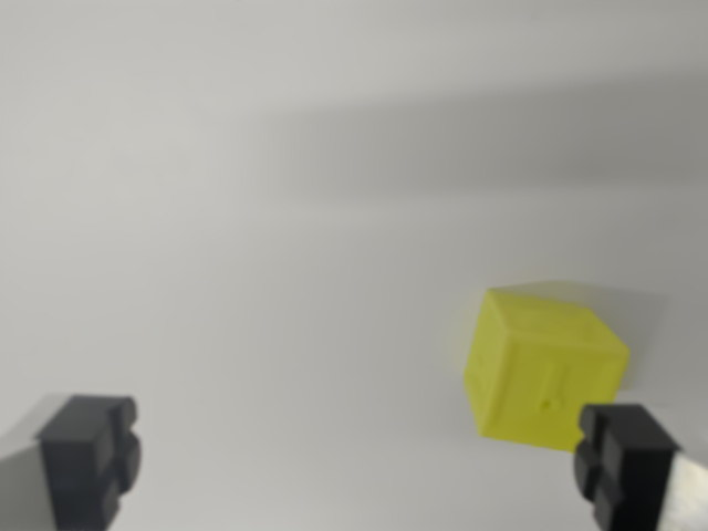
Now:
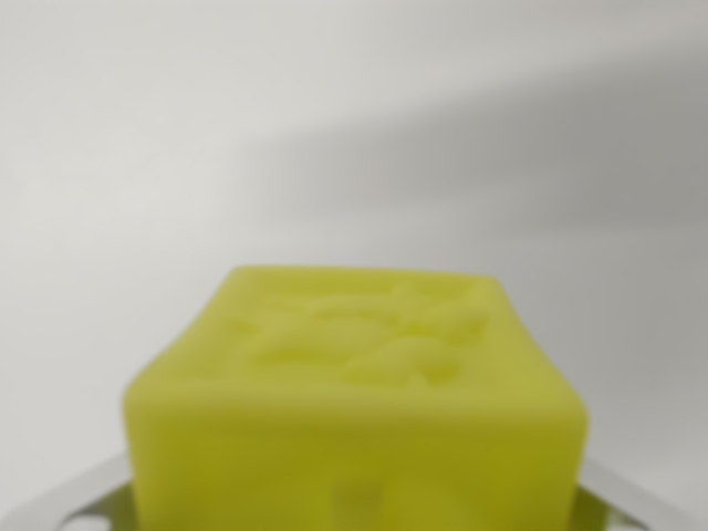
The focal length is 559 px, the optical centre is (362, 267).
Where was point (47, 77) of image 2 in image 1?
[272, 182]
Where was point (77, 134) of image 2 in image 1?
[288, 232]
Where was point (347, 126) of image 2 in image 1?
[529, 255]
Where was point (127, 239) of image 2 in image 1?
[311, 324]
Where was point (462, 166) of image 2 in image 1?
[623, 301]
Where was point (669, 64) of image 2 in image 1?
out of view
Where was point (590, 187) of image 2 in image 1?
out of view
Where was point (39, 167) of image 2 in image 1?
[247, 255]
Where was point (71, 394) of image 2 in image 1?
[229, 449]
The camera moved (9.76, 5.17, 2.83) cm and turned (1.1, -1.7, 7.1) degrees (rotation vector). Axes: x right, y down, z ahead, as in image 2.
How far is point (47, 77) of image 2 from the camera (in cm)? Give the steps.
In image 1: (272, 182)
Lens distortion: small
Corrected for the turn = (272, 182) rotated by (-1.1, 1.7, -7.1) degrees = (280, 204)
Disparity in x = 280 − 47 = 233 px
Pixels from centre = 280 − 362 = -82 px
Depth = (focal length × move right − pixels from centre × move ahead) ÷ disparity = (559 × 9.76 − (-82) × 2.83) ÷ 233 = (5455.84 − (-232.06)) ÷ 233 = 5687.9 ÷ 233 = 24.4 cm
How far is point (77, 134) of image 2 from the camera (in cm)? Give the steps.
In image 1: (288, 232)
Lens distortion: small
Corrected for the turn = (288, 232) rotated by (-1.1, 1.7, -7.1) degrees = (302, 251)
Disparity in x = 302 − 77 = 225 px
Pixels from centre = 302 − 362 = -60 px
Depth = (focal length × move right − pixels from centre × move ahead) ÷ disparity = (559 × 9.76 − (-60) × 2.83) ÷ 225 = (5455.84 − (-169.8)) ÷ 225 = 5625.64 ÷ 225 = 25.0 cm
